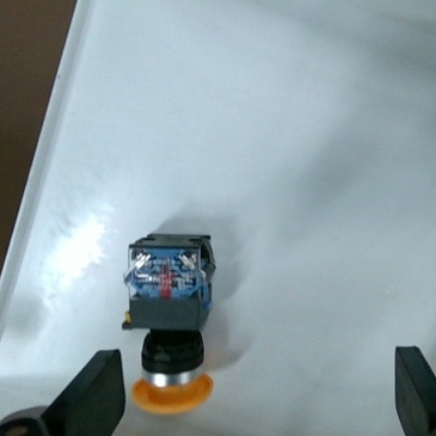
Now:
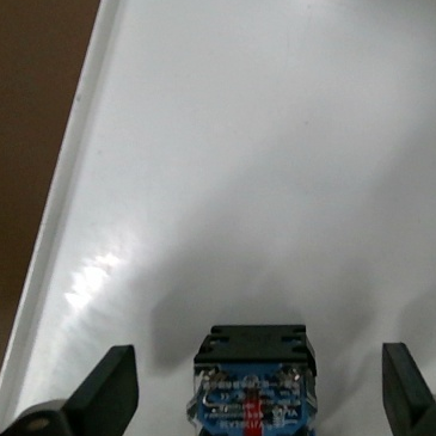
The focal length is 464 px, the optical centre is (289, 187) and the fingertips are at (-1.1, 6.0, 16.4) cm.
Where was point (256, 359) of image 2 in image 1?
[167, 246]
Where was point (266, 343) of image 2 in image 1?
[179, 240]
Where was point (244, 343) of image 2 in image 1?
[165, 240]
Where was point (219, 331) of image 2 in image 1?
[152, 236]
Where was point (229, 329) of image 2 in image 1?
[158, 233]
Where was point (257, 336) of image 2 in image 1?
[175, 237]
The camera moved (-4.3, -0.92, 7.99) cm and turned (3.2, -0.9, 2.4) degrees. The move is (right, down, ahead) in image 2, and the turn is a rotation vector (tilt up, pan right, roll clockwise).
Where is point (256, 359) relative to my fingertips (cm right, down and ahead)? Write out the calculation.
Match in image 1: (167, 246)
Lens distortion: small
Without the rotation = (167, 246) rotated by (-3.2, 0.9, -2.4) degrees = (177, 277)
Shift in y = 277 - 359 = -82 px
Pixels from centre = 277 - 187 = 90 px
Depth = (focal length · move down - pixels from centre · move ahead) / shift = (464 · (-0.92) - 90 · 7.99) / (-82) = (-426.88 - 719.1) / (-82) = -1145.98 / (-82) = 14.0 cm
Right of the camera = (x - centre x) · depth / focal length = (256 - 289) · 14.0 / 464 = -1.0 cm
Down from the camera = (y - centre y) · depth / focal length = (359 - 187) · 14.0 / 464 = 5.2 cm
Offset = (right, down, depth) - fingertips = (-1.0, 5.2, 14.0) - (-1.1, 6.0, 16.4) = (0.1, -0.8, -2.4) cm
Between the fingers? maybe
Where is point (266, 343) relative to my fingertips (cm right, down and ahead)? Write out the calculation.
Match in image 1: (179, 240)
Lens distortion: small
Without the rotation = (179, 240) rotated by (-3.2, 0.9, -2.4) degrees = (189, 271)
Shift in x = 189 - 266 = -77 px
Pixels from centre = 189 - 289 = -100 px
Depth = (focal length · move right - pixels from centre · move ahead) / shift = (464 · (-4.3) - (-100) · 7.99) / (-77) = (-1995.2 - (-799)) / (-77) = -1196.2 / (-77) = 15.5 cm
Right of the camera = (x - centre x) · depth / focal length = (266 - 289) · 15.5 / 464 = -0.8 cm
Down from the camera = (y - centre y) · depth / focal length = (343 - 187) · 15.5 / 464 = 5.2 cm
Offset = (right, down, depth) - fingertips = (-0.8, 5.2, 15.5) - (-1.1, 6.0, 16.4) = (0.3, -0.8, -0.9) cm
Between the fingers? yes
